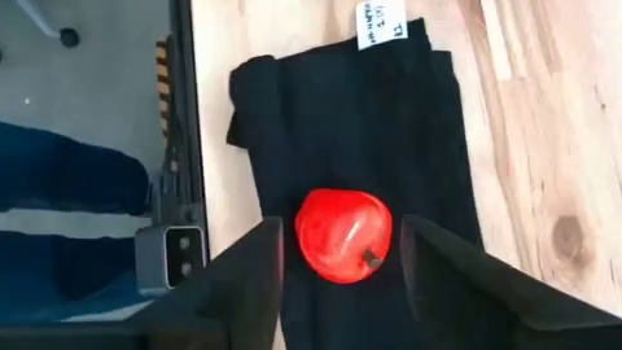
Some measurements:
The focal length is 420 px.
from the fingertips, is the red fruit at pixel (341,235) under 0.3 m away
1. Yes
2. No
1. Yes
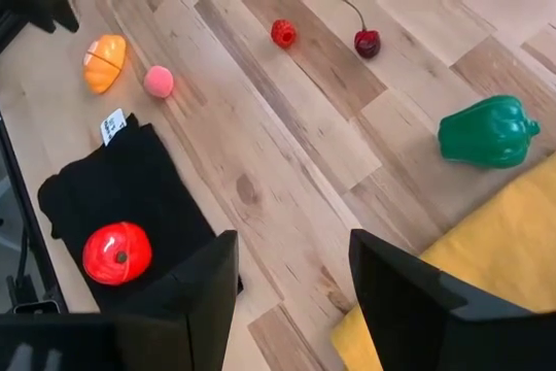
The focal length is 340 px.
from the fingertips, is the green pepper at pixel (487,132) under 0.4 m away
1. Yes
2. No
1. Yes
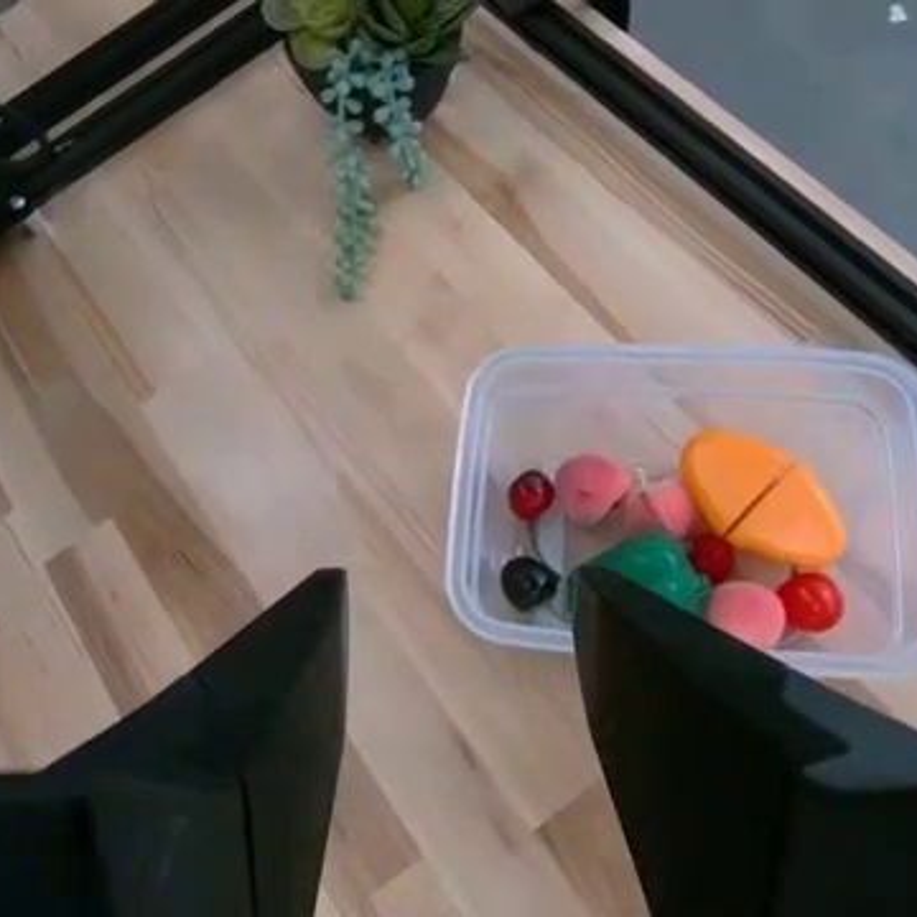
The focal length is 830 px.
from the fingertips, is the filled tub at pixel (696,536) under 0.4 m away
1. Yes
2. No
1. Yes
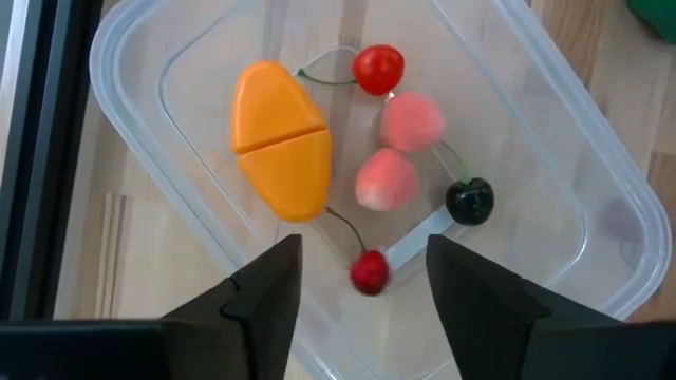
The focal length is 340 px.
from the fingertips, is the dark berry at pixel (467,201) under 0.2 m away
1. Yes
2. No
1. Yes
